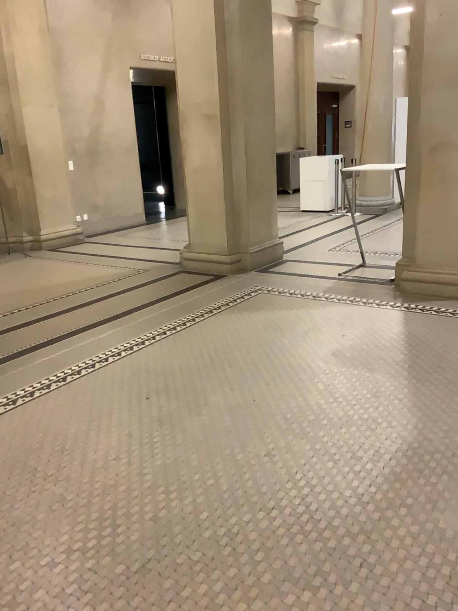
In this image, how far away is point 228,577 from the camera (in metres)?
1.99

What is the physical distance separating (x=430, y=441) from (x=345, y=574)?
101cm

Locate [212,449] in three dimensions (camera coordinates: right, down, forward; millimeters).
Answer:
(-81, 713, 2802)

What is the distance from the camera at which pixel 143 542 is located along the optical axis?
86.2 inches

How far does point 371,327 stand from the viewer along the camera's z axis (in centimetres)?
436

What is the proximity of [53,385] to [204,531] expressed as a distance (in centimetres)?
180

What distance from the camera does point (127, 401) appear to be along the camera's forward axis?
3377 mm

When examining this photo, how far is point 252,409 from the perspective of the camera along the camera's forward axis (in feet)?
10.5

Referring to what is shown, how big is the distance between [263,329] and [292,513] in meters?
2.21

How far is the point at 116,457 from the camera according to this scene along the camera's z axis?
2.78 meters

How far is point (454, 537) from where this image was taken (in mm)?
2127

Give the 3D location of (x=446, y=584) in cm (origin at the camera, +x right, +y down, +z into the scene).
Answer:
(73, 94, 191)

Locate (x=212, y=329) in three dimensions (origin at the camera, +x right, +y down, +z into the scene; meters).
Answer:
(-0.13, 0.20, 4.49)

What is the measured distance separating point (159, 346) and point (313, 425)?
1623mm

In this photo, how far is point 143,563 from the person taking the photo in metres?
2.08

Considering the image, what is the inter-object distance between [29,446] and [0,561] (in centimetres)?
85

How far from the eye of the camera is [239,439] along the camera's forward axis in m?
2.89

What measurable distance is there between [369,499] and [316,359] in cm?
152
